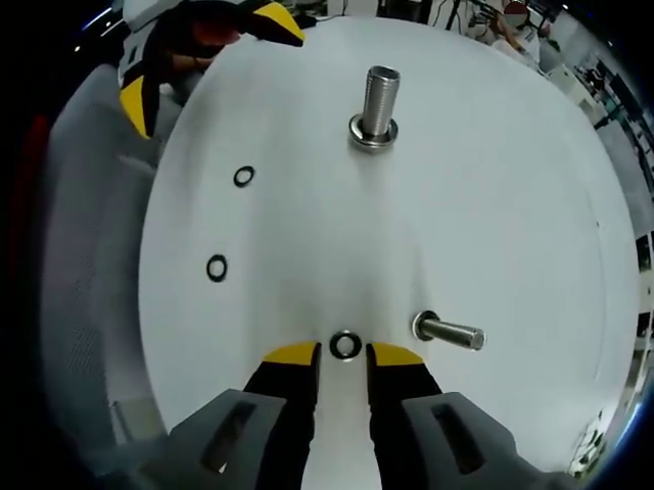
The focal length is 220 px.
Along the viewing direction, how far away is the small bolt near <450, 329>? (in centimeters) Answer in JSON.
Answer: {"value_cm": 8.9}
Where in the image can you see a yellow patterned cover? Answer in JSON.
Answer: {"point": null}
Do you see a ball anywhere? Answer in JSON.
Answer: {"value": false}
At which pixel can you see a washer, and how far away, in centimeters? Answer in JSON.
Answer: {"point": [346, 346], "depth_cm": 12.4}
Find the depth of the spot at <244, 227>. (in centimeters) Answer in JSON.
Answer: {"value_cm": 14.3}
